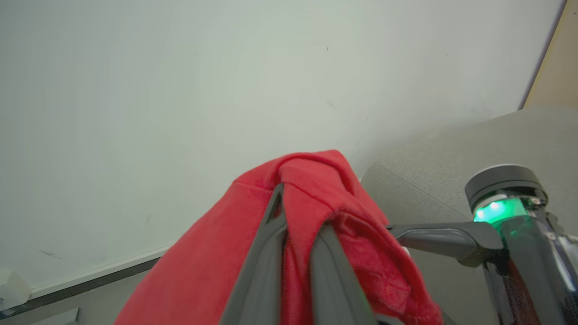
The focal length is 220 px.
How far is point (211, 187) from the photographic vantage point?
692 mm

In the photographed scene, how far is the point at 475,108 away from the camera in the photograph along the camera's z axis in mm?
1105

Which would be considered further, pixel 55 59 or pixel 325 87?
pixel 325 87

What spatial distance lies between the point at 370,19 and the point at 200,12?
48.6 centimetres

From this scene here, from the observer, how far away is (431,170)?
0.522 metres

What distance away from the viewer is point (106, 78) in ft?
1.524

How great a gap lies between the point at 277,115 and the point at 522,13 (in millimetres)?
1220

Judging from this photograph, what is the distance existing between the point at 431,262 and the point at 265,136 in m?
0.539

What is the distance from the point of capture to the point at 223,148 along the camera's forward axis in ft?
2.128

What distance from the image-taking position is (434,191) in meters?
0.483

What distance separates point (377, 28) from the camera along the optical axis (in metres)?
0.675

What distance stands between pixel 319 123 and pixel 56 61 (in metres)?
0.666

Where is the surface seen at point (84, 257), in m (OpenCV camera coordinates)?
(-0.603, 0.249, 0.620)

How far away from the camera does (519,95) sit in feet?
4.084

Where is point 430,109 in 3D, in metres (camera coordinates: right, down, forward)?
(0.621, -0.277, 0.960)

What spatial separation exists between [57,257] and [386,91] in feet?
3.841

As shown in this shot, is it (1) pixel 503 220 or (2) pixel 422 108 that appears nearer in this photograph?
(1) pixel 503 220

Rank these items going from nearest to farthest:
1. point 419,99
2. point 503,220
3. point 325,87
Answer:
point 503,220 → point 325,87 → point 419,99

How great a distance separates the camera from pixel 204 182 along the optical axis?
674mm

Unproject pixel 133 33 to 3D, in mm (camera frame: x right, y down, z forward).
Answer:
(-331, -295, 451)

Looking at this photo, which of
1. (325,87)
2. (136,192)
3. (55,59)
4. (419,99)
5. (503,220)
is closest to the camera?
(503,220)

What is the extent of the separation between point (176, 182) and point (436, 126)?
44.32 inches

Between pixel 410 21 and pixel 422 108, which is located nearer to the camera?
pixel 410 21
